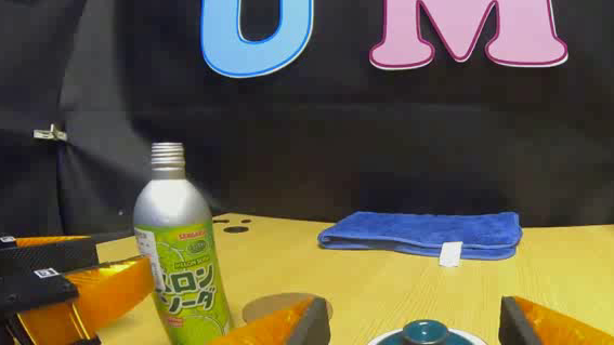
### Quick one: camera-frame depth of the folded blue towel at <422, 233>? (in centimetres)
59.8 centimetres

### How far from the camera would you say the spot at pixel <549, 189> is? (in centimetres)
56.5 centimetres

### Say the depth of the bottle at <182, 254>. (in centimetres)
21.4 centimetres

